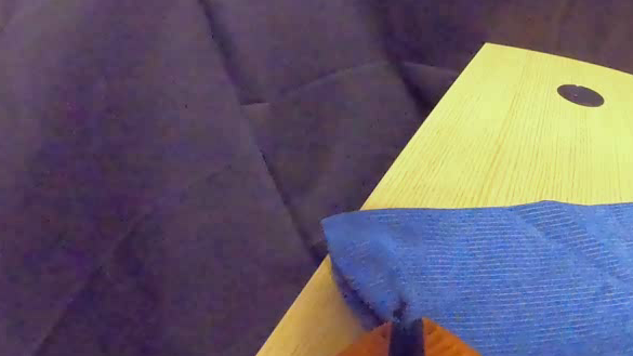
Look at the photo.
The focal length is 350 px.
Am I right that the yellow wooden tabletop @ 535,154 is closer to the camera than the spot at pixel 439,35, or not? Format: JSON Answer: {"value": true}
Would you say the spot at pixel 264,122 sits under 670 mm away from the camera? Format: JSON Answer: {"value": true}
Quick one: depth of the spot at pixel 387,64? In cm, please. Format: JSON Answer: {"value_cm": 47.2}
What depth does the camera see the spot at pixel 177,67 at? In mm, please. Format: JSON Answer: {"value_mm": 331}
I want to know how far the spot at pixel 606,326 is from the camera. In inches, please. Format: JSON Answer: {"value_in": 4.1}
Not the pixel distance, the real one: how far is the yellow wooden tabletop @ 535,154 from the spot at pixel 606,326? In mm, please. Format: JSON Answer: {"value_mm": 153}
